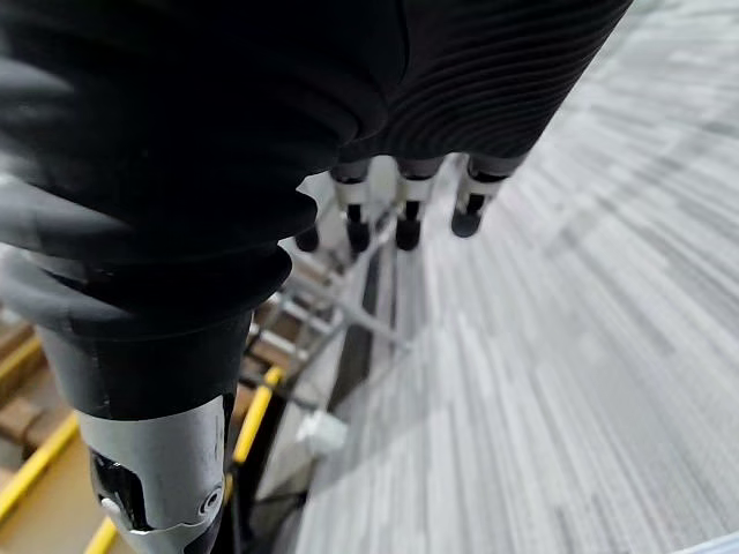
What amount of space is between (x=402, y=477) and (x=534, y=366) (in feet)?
1.63

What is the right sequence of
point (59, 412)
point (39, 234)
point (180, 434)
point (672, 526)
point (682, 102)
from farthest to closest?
point (59, 412) → point (682, 102) → point (672, 526) → point (180, 434) → point (39, 234)

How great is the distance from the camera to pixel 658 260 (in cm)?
70.3

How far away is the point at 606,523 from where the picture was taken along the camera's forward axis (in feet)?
1.75

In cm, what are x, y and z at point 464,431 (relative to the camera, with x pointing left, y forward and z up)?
(-27.0, 90.2, -36.1)

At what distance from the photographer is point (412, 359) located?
1.33 m

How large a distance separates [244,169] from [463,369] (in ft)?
3.52

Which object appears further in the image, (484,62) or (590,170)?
(590,170)

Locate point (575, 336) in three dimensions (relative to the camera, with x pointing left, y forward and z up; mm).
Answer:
(-475, 773, -101)

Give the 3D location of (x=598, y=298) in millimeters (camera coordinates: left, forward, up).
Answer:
(-528, 776, -17)

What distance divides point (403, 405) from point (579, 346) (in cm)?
62.4

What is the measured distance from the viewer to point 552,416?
0.72 m

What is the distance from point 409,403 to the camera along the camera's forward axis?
1.19m

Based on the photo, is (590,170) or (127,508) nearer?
(127,508)

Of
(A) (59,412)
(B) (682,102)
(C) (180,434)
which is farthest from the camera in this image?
(A) (59,412)

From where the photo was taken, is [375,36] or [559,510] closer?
[375,36]

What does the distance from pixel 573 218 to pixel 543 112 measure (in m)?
1.08

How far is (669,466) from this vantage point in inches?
19.87

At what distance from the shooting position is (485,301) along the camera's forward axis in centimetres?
113.3

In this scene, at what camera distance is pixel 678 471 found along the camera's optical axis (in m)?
0.49

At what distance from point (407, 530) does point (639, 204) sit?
3.171ft

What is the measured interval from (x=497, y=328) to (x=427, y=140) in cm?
101.9

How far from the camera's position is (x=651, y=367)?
0.60 metres
